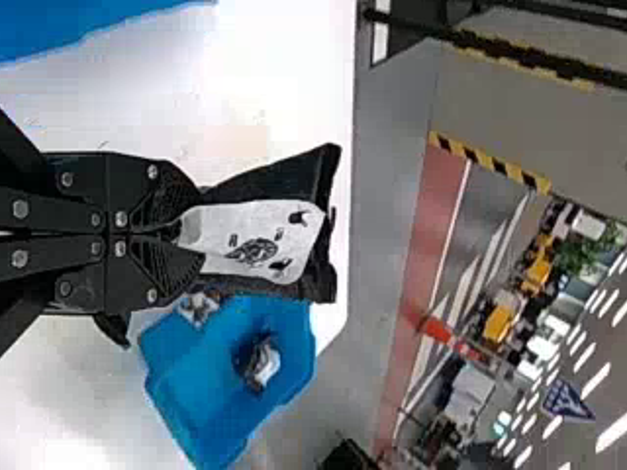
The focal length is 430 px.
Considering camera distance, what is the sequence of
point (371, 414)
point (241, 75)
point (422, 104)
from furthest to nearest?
1. point (371, 414)
2. point (422, 104)
3. point (241, 75)

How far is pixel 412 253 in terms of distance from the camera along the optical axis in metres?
3.630

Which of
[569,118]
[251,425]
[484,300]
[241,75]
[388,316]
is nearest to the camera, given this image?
[241,75]

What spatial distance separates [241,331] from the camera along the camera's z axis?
2.108 ft

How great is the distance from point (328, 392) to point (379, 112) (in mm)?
2473

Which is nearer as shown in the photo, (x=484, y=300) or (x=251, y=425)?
(x=251, y=425)

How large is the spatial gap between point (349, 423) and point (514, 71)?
13.203 feet

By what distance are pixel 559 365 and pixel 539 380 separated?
1.818 ft

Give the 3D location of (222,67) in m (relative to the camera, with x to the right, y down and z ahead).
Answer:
(-0.086, -0.159, 0.404)

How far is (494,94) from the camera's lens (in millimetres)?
2259

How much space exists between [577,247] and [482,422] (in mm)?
4375

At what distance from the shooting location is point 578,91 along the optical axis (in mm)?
1964

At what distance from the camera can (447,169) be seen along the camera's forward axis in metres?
3.302

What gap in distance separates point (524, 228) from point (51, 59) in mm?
8918

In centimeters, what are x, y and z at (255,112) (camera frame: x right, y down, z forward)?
(-6.2, -13.3, 46.3)

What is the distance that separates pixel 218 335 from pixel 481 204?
456.2 cm

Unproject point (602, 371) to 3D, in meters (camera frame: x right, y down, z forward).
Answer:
(4.505, 2.130, 6.315)

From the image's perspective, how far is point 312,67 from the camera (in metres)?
0.498

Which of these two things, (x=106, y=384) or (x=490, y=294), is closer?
(x=106, y=384)

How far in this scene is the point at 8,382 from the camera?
1.265ft

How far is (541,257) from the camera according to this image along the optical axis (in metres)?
8.903

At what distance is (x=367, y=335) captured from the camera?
3687 millimetres

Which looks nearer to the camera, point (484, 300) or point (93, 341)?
point (93, 341)
